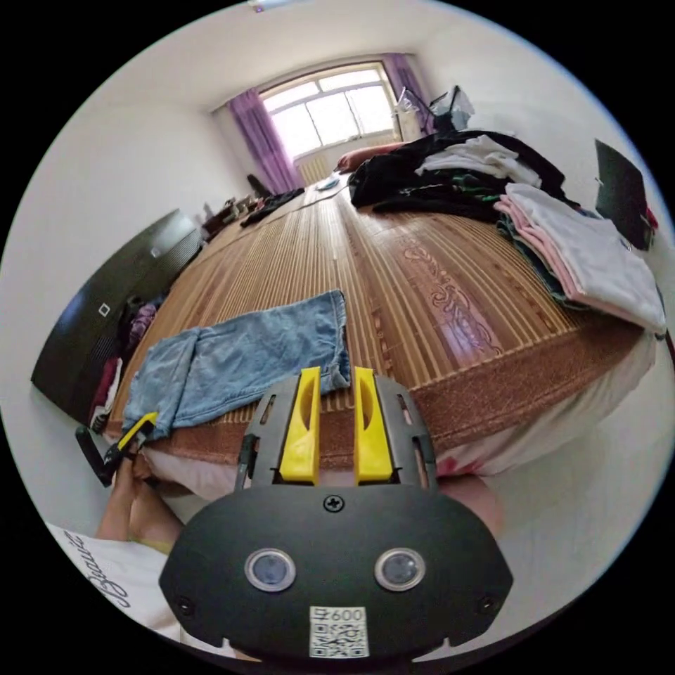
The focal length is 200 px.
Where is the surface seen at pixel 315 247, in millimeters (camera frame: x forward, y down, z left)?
(466, -255, 56)

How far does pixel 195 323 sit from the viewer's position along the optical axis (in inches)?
19.77

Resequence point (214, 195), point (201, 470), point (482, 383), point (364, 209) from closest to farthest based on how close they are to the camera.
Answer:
point (482, 383) < point (201, 470) < point (364, 209) < point (214, 195)

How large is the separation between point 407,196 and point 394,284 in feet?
1.131

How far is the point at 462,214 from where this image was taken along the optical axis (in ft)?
1.099

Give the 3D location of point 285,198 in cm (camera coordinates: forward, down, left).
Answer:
(110.3, -101.7, 35.2)

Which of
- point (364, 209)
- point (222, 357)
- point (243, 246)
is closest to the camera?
point (222, 357)

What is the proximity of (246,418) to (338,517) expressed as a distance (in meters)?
0.248

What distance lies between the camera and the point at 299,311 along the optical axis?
0.333m

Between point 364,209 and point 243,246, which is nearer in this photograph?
point 364,209

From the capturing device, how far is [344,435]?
197mm

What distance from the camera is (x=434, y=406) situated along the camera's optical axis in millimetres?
169

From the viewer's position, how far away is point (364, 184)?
43.6 centimetres

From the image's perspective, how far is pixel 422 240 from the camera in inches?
12.37

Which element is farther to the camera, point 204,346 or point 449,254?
point 204,346

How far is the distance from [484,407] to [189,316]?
76.2 centimetres

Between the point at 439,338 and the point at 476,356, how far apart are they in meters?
0.045

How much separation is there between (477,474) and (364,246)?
0.422 metres

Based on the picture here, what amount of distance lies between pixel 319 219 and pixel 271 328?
492 mm

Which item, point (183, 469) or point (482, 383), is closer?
point (482, 383)

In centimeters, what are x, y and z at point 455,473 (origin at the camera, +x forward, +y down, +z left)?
(16.7, 13.2, -12.6)

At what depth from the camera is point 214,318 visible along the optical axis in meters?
0.465

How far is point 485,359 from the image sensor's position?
0.544 ft
